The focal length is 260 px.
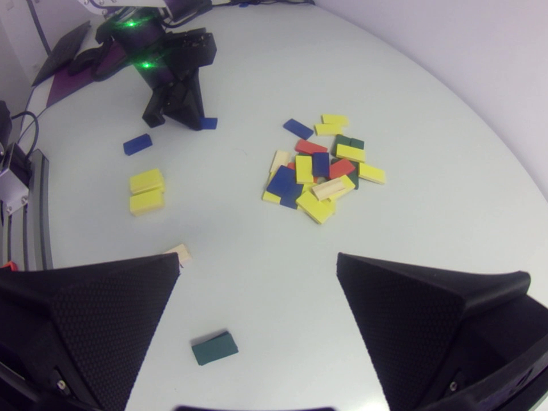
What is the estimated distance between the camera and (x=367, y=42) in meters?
0.584

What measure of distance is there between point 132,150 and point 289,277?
285 mm

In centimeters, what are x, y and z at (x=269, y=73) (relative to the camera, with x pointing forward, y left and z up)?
(46.2, 0.7, 25.6)

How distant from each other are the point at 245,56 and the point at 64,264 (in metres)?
0.515

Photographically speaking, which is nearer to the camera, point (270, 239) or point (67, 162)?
point (270, 239)

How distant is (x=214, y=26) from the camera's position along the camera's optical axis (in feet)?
1.949

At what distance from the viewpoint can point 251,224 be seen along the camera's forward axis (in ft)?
0.992

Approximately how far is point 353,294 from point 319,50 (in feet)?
1.937

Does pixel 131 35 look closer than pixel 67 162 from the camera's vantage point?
Yes

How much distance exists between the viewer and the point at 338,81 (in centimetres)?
46.0

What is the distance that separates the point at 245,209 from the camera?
1.024 feet

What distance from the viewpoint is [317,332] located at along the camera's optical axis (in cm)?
24.4

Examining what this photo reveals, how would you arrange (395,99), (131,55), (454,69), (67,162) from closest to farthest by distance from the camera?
(131,55) < (67,162) < (395,99) < (454,69)

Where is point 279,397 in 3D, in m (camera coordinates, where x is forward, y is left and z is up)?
(0.208, -0.008, -0.192)

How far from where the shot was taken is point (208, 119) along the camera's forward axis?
384mm

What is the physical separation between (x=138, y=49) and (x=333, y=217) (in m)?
0.307

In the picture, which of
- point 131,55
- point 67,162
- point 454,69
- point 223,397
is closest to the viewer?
point 223,397

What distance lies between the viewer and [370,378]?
8.56 inches

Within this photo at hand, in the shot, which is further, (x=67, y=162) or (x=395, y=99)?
(x=395, y=99)

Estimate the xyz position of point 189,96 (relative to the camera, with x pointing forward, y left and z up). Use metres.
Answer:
(0.310, 0.110, 0.143)

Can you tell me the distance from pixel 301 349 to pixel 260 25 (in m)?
0.742

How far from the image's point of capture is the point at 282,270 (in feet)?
0.907

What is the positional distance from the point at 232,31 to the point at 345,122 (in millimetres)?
434
